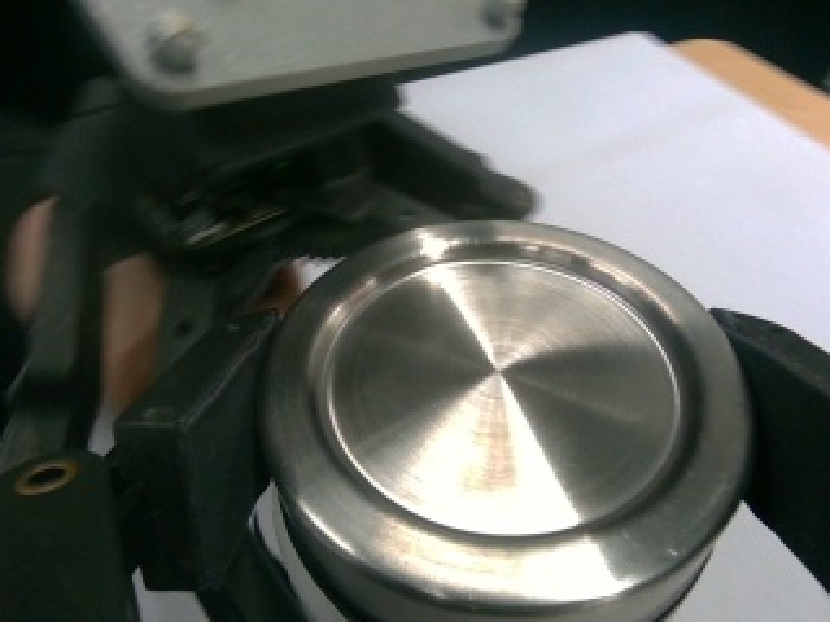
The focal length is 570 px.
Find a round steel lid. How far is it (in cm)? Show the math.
Pixel: (507, 426)
Edges: (265, 421), (745, 421)
Size in the image = 745 − 265 = 480 px
Actual size ≈ 6.3 cm
Distance = focal length × actual size ÷ size in the image = 570 × 6.3 ÷ 480 = 7.5 cm
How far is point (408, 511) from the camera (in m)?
0.067
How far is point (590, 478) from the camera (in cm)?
7.0
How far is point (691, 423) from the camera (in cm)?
7.5
